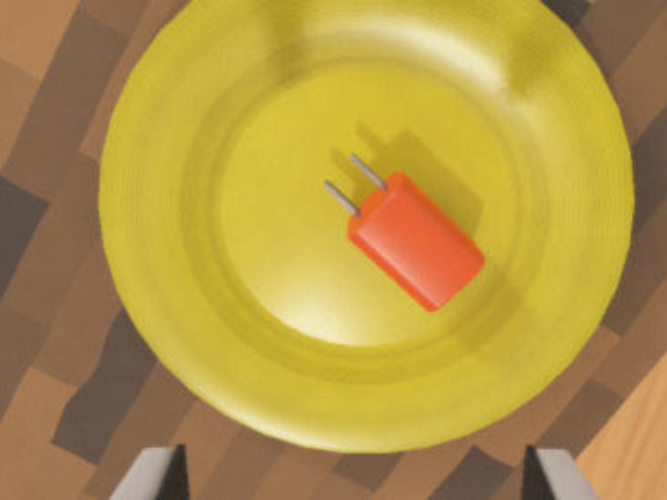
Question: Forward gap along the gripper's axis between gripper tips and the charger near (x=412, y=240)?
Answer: Close to 0.084 m.

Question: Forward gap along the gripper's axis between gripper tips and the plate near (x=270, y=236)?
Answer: Close to 0.110 m.

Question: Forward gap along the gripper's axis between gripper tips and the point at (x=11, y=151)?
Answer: Close to 0.117 m.

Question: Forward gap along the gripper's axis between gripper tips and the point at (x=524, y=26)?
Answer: Close to 0.102 m.

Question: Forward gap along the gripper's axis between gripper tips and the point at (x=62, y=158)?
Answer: Close to 0.117 m.

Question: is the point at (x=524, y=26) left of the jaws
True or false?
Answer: False.

